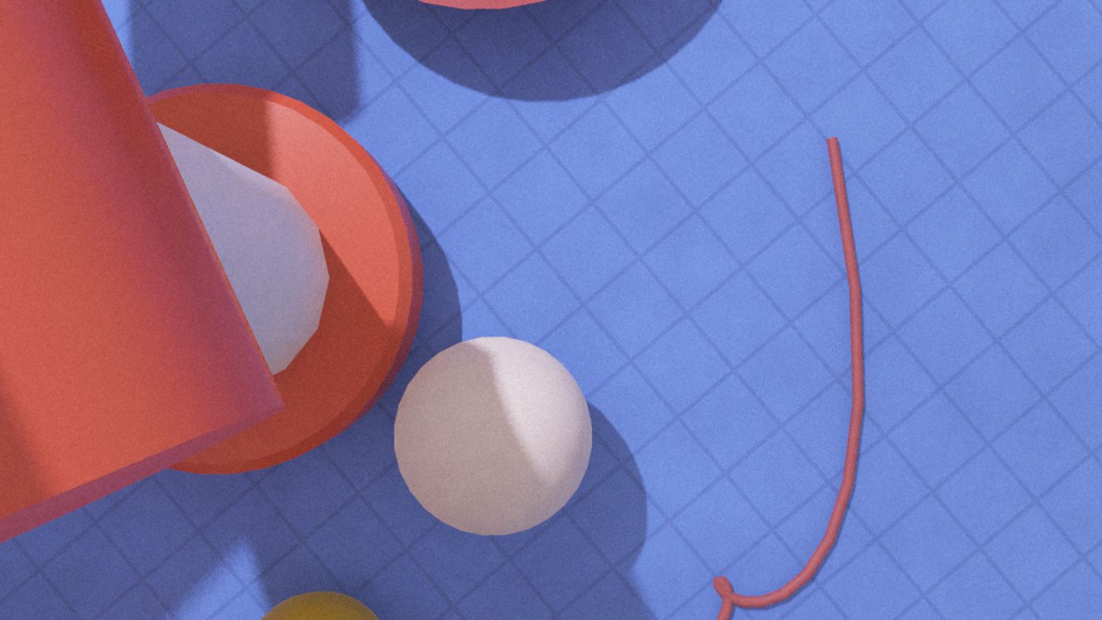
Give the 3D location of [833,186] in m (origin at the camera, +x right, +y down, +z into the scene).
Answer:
(0.106, -0.046, 0.349)

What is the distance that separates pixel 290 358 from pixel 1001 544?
26.8cm

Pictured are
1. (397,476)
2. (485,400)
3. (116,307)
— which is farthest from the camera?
(397,476)

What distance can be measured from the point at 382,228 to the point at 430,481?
0.285 feet

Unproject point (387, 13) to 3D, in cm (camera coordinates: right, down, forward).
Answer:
(-6.2, -11.2, 35.2)

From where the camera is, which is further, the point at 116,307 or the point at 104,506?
the point at 104,506

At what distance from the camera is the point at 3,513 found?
112 mm

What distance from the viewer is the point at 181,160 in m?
0.208

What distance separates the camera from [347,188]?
31.6 cm

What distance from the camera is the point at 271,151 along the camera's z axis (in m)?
0.316

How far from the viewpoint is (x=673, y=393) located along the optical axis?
35.0cm

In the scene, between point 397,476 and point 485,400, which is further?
point 397,476

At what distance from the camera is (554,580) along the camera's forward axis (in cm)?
34.9

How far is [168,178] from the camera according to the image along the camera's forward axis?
0.152 meters

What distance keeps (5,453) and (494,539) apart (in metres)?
0.250

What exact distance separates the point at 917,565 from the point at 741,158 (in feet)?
0.544

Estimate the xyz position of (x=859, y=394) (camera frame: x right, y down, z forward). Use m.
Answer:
(0.114, 0.031, 0.346)

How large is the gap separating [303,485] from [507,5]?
18.9 centimetres

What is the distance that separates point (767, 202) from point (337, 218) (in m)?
0.158

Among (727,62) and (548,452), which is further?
(727,62)

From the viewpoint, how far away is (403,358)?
0.338 metres

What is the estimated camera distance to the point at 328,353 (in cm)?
31.6

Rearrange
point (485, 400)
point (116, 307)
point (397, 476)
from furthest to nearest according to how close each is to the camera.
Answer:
point (397, 476) → point (485, 400) → point (116, 307)
